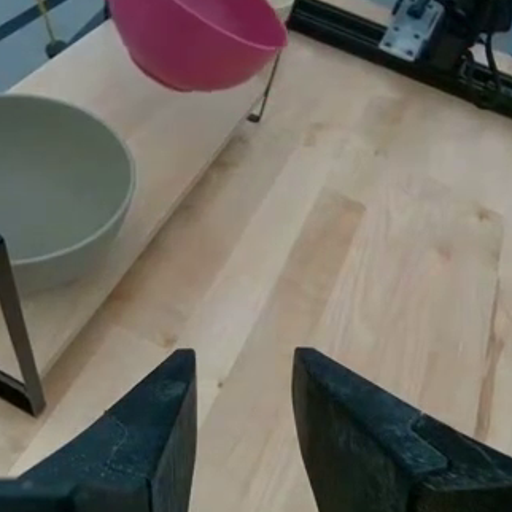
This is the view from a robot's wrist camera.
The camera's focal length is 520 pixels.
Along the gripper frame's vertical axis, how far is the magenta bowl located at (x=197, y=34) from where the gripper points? Up by 3.9 in
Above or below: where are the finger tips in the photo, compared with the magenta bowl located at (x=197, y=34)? Below
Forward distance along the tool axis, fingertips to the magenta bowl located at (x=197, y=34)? About 11.6 in
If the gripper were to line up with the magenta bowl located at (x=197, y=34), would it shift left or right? Left
